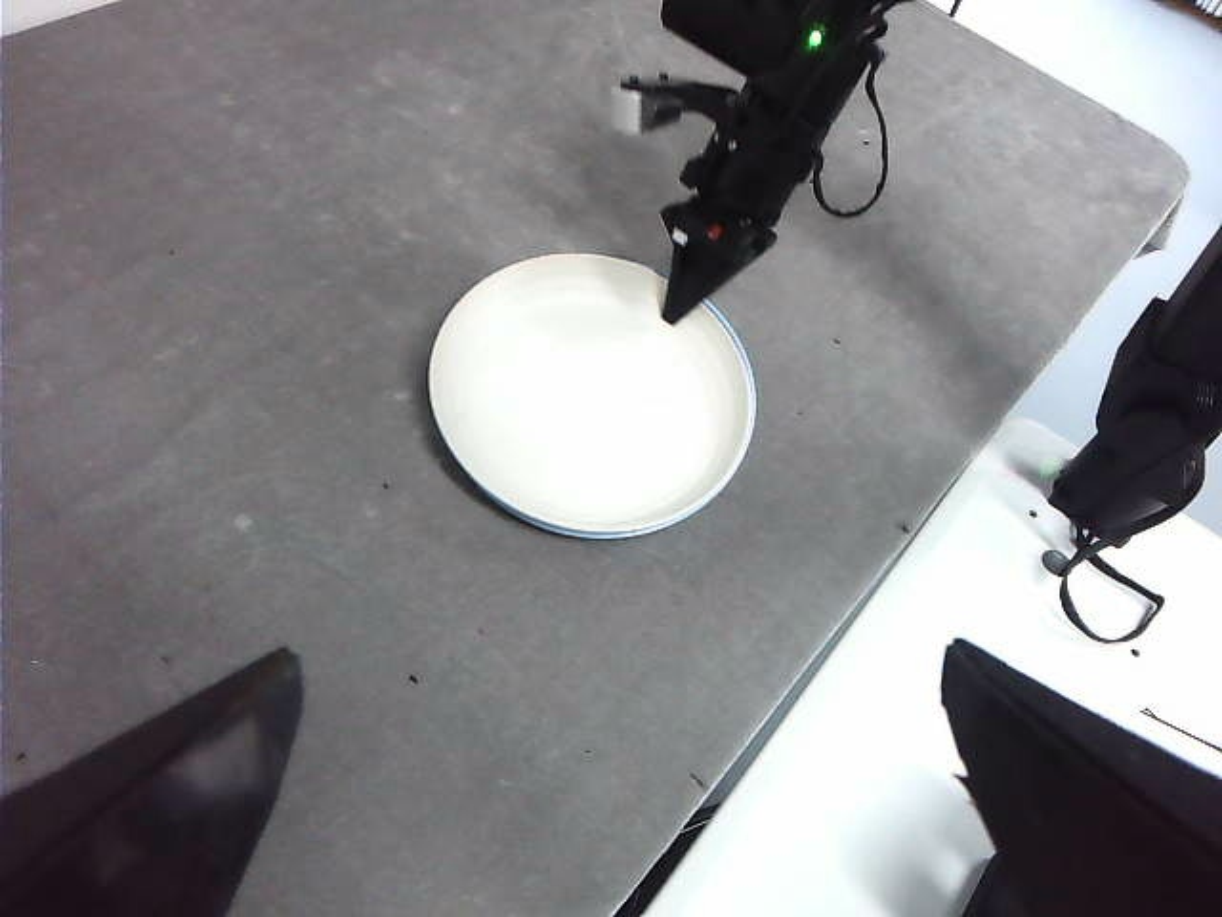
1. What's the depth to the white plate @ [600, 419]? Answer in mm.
568 millimeters.
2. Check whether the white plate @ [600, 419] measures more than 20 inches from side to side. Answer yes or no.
No.
